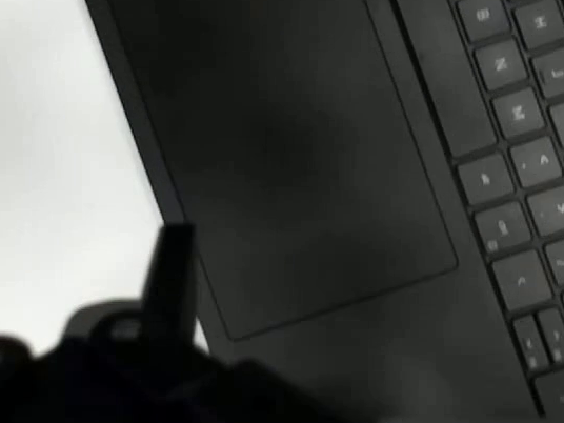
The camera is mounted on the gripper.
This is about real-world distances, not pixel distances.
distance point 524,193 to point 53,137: 174 millimeters
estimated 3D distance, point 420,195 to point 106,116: 120 millimeters
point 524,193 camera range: 271 millimeters
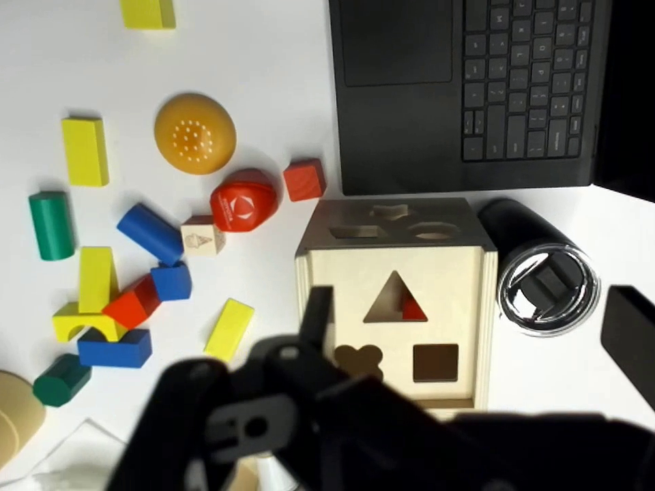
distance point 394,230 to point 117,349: 309 millimeters
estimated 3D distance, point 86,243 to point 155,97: 162 millimeters
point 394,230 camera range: 372 millimeters
